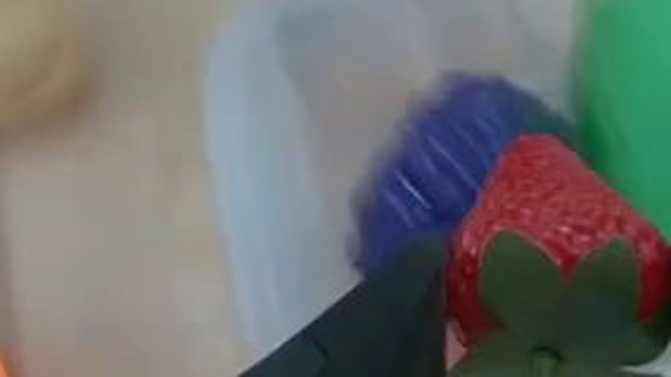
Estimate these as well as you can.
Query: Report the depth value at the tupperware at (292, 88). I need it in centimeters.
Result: 24.6 cm.
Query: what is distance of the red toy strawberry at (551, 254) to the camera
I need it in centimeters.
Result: 9.5 cm.
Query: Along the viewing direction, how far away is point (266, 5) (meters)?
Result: 0.258 m.
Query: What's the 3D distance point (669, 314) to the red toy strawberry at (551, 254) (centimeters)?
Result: 1.8 cm.
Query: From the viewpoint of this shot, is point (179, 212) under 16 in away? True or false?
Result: True.
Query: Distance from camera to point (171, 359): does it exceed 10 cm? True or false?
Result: True.
